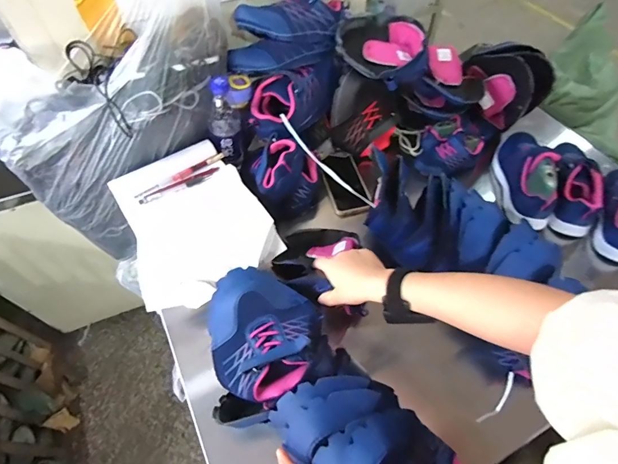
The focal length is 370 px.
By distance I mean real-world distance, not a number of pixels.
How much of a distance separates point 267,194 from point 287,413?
0.383 m

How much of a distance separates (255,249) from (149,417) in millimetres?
974

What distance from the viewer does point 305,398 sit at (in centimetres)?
42.3

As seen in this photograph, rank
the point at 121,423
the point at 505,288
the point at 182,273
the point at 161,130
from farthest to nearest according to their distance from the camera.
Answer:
the point at 121,423, the point at 161,130, the point at 182,273, the point at 505,288

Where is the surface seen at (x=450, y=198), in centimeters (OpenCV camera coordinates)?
(22.6, -5.4, 59.1)

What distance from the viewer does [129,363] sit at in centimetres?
135.2

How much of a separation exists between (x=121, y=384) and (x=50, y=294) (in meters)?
0.417

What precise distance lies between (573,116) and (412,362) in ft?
4.221

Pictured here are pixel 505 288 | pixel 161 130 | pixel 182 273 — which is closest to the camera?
pixel 505 288

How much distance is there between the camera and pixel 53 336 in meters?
1.293

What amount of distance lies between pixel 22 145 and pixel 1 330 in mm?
649

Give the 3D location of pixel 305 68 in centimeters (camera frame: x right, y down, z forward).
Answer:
(-0.7, -31.4, 70.5)

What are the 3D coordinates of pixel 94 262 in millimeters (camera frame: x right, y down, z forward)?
(-653, 93, 1108)

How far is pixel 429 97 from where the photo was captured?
0.819 metres

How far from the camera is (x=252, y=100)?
70.7 cm

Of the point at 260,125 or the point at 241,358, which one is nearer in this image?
the point at 241,358

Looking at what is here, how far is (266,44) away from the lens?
2.214ft

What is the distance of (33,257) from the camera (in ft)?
3.253

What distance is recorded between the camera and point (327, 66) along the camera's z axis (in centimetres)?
74.9

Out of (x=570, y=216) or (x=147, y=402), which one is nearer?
(x=570, y=216)

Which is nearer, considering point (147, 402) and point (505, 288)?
point (505, 288)

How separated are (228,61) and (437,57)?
0.433m

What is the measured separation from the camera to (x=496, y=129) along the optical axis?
33.65 inches
